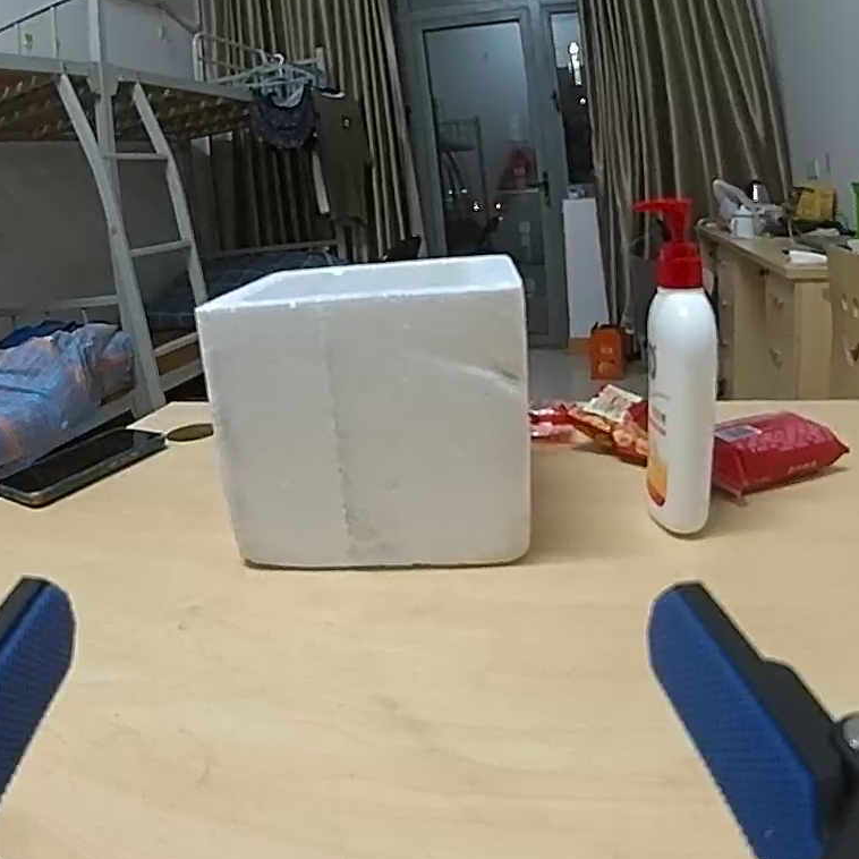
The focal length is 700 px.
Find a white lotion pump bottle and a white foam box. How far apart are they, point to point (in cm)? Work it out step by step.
White lotion pump bottle: at (680, 385), depth ≈ 36.1 cm
White foam box: at (371, 414), depth ≈ 36.8 cm
Offset across the image ≈ 17.4 cm
Depth offset = 36.8 - 36.1 = 0.7 cm
Total distance = sqrt(offset across the image^2 + depth offset^2) = sqrt(17.4^2 + 0.7^2) = 17.4 cm
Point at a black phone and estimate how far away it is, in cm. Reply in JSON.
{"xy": [82, 465], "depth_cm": 59.4}
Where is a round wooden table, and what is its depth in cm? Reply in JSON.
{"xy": [473, 725], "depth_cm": 26.0}
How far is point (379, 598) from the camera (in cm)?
36.5
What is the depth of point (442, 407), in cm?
36.1
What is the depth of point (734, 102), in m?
3.015
